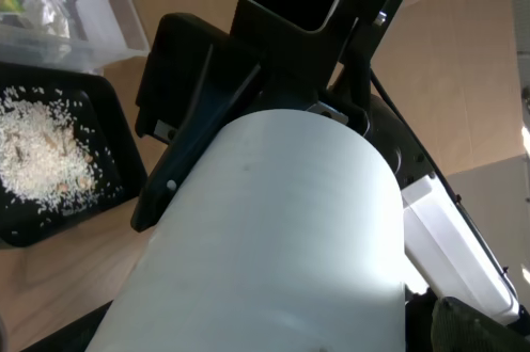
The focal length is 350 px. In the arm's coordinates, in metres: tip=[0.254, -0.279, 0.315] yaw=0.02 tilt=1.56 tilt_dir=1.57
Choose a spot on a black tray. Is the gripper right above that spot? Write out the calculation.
Black tray: pixel (22, 228)
Where the gripper would land: left of the picture
Offset right in the picture ≈ 0.031 m
Offset up in the picture ≈ 0.243 m
Picture right, in the arm's axes = (cos(yaw), sin(yaw)) = (cos(0.02), sin(0.02)) = (1.000, 0.020)
Picture up, in the arm's axes = (-sin(yaw), cos(yaw)) = (-0.020, 1.000)
Move = offset right × picture right + offset up × picture up = 0.031 × (1.000, 0.020) + 0.243 × (-0.020, 1.000) = (0.026, 0.244) m
Goal = tip + move = (0.254, -0.279) + (0.026, 0.244) = (0.280, -0.035) m
Distance to move = √(0.026² + 0.244²) = 0.245 m
Lined up (within 0.02 m)? 0.245 ≥ 0.02, so no
